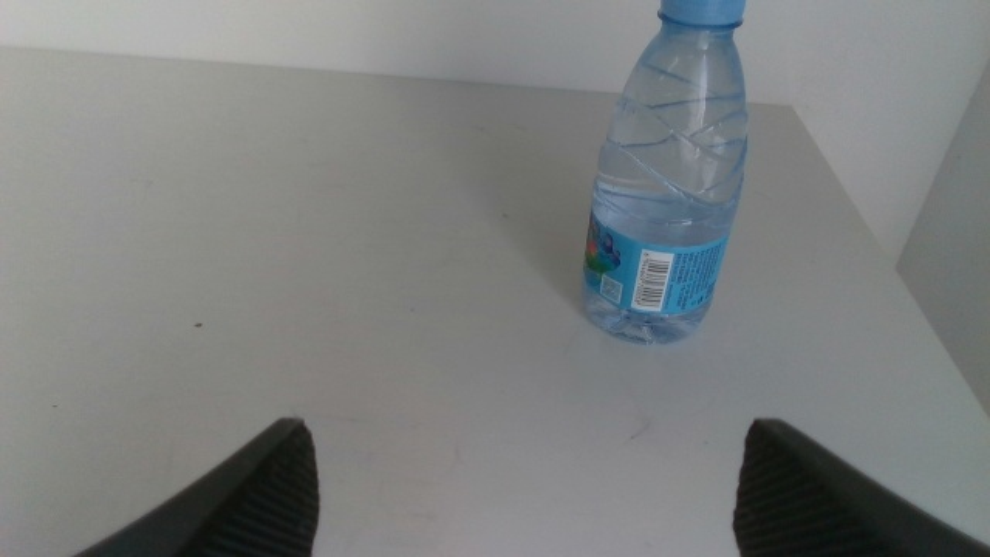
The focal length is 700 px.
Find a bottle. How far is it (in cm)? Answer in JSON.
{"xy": [672, 157], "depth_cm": 28.0}
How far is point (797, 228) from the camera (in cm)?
44.1
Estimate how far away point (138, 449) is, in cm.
28.0
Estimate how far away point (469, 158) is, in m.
0.506
